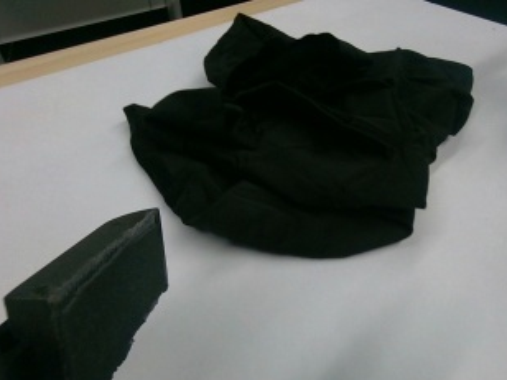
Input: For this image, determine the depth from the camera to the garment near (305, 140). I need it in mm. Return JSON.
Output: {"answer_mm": 227}
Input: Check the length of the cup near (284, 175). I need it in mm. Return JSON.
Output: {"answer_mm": null}
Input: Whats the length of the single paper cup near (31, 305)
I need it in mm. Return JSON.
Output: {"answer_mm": null}
